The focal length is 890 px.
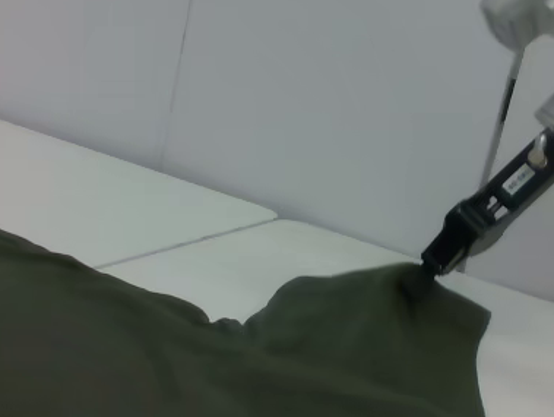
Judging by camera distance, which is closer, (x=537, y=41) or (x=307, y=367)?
(x=307, y=367)

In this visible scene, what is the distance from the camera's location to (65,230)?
770 mm

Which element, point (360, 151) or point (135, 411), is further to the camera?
point (360, 151)

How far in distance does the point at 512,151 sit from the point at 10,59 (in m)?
0.656

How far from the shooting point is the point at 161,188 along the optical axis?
100.4 cm

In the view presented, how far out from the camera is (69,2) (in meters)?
1.110

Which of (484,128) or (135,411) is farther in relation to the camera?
(484,128)

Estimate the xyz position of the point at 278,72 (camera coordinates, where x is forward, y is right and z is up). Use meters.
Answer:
(0.999, 0.002, 0.153)

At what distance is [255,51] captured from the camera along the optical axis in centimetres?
100.8

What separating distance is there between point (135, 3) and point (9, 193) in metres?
0.343

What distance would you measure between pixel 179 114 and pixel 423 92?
303mm

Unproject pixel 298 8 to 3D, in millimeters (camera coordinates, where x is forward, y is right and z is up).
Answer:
(976, 24, 220)

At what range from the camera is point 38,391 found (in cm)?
47.5

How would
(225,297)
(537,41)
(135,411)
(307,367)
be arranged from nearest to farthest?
1. (135,411)
2. (307,367)
3. (225,297)
4. (537,41)

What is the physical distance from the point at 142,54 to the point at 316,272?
0.414m

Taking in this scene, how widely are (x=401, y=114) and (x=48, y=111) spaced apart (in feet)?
1.567

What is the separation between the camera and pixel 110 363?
0.524 m

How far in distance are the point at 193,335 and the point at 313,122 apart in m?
0.458

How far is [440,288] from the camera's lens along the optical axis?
2.495ft

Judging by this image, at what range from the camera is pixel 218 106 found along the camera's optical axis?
103.9 cm

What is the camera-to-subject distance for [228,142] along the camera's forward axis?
104.0 centimetres

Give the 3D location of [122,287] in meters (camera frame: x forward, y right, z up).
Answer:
(0.637, -0.111, -0.057)

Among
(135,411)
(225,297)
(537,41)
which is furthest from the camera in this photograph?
(537,41)
